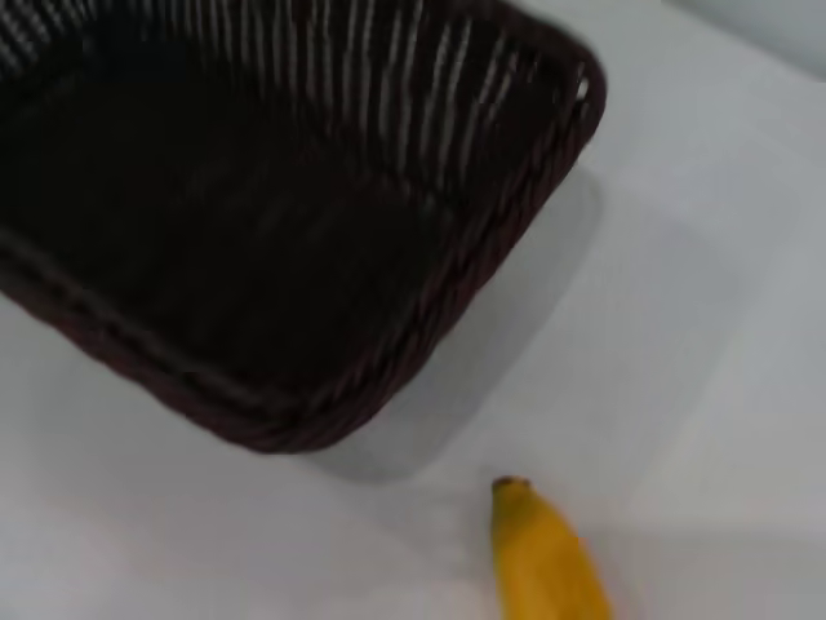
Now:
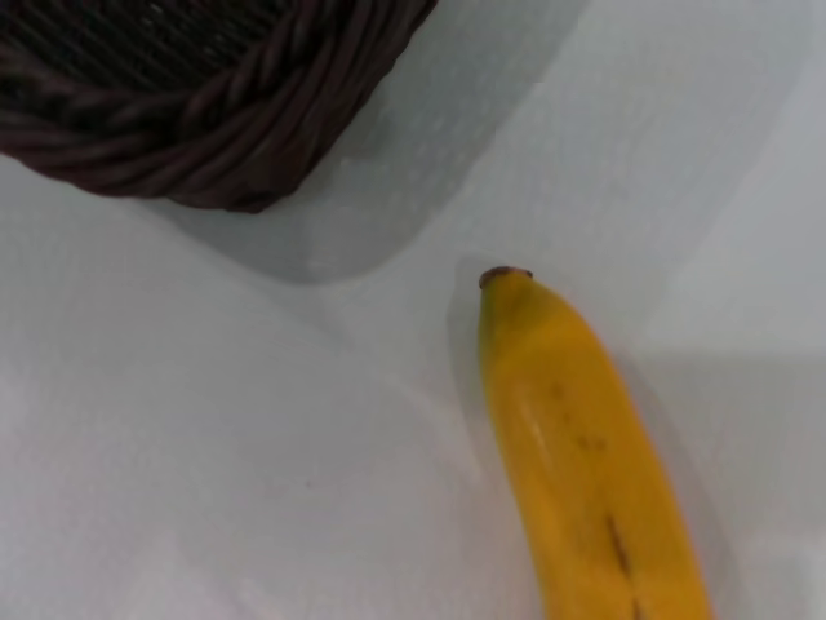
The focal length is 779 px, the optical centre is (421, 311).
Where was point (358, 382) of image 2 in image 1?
[405, 557]
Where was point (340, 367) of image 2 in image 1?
[392, 544]
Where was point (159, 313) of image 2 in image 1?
[263, 501]
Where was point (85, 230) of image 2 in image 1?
[214, 440]
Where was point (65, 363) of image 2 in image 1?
[195, 539]
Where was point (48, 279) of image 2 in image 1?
[186, 476]
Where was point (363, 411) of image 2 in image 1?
[408, 579]
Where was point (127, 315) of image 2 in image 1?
[240, 503]
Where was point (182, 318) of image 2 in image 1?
[279, 505]
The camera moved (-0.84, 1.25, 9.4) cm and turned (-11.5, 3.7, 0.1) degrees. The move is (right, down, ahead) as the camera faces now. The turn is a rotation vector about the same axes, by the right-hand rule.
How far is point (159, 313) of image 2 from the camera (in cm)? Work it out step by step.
Match in image 1: (263, 501)
Lens distortion: small
With the camera's turn undone = (263, 501) rotated by (11.5, -3.7, -0.1) degrees = (215, 343)
Disparity in x = 215 − 159 = 56 px
Pixels from centre = 215 − 421 = -206 px
Depth = (focal length × move right − pixels from centre × move ahead) / disparity = (779 × (-0.84) − (-206) × 9.4) / 56 = (-654.36 − (-1936.4)) / 56 = 1282.04 / 56 = 22.9 cm
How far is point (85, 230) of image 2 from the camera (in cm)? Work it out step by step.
Match in image 1: (214, 440)
Lens distortion: small
With the camera's turn undone = (214, 440) rotated by (11.5, -3.7, -0.1) degrees = (162, 284)
Disparity in x = 162 − 85 = 77 px
Pixels from centre = 162 − 421 = -259 px
Depth = (focal length × move right − pixels from centre × move ahead) / disparity = (779 × (-0.84) − (-259) × 9.4) / 77 = (-654.36 − (-2434.6)) / 77 = 1780.24 / 77 = 23.1 cm
